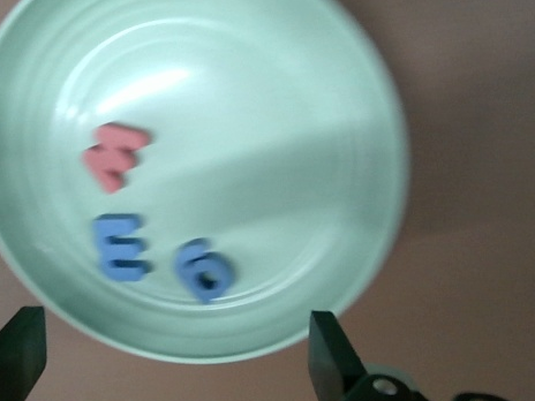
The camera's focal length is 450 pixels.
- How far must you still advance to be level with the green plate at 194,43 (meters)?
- around 0.050m
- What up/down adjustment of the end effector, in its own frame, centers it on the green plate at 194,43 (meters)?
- 0.113m up
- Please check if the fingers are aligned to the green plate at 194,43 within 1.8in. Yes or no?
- no
